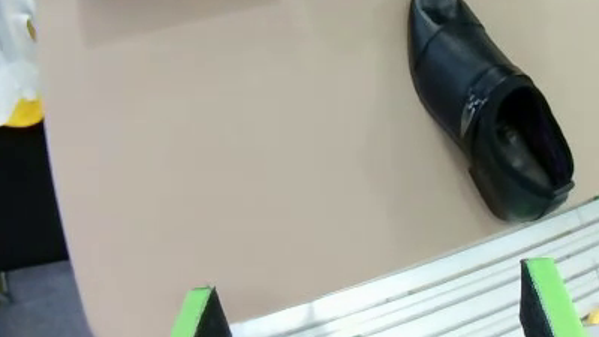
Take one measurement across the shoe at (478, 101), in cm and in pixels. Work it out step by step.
Real span ≈ 9.4 cm
Edge pixels: (442, 125), (523, 73)
Span in the image = √((523 − 442)² + (125 − 73)²) = 96 px
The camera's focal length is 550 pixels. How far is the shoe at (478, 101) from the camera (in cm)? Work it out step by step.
Depth = focal length × real span / span in the image = 550 × 9.4 / 96 = 53.9 cm
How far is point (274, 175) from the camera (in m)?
0.52
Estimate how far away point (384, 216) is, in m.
0.53
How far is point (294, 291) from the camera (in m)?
0.49
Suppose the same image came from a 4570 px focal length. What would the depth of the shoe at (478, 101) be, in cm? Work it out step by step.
Depth = focal length × real span / span in the image = 4570 × 9.4 / 96 = 447.5 cm
